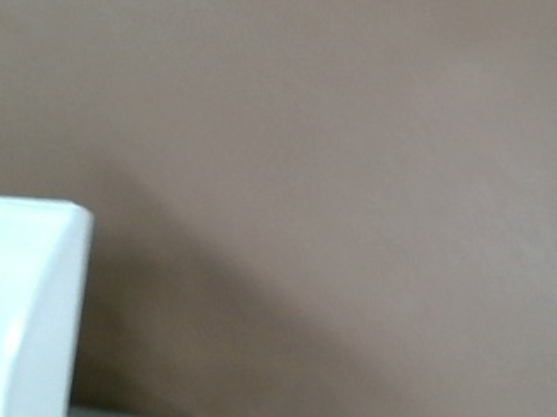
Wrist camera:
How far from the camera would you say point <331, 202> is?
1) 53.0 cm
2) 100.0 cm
1
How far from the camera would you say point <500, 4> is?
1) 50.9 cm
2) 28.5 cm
1
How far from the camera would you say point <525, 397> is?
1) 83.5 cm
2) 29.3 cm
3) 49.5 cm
3
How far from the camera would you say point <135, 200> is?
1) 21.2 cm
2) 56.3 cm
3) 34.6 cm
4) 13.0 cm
2
